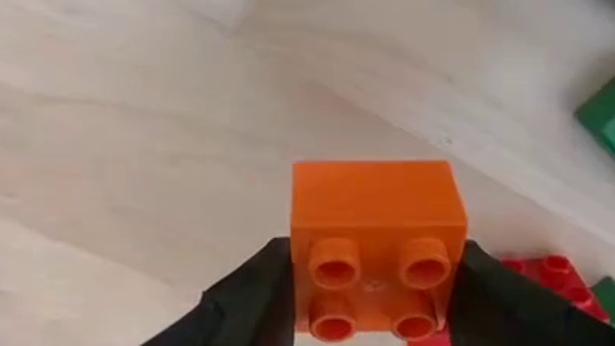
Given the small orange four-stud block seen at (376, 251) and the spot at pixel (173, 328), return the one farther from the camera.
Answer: small orange four-stud block seen at (376, 251)
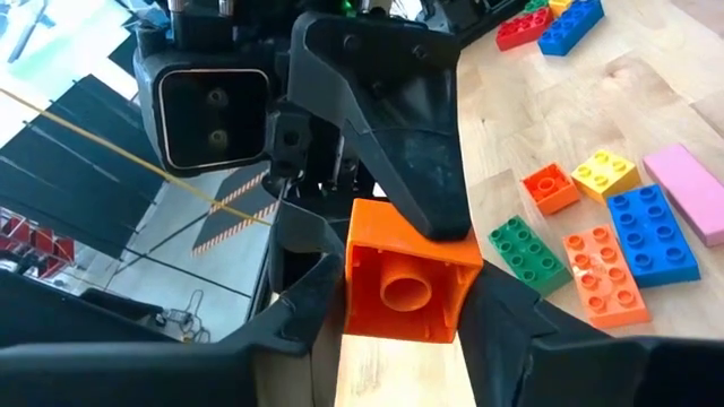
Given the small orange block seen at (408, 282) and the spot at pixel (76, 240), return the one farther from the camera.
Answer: spot at pixel (76, 240)
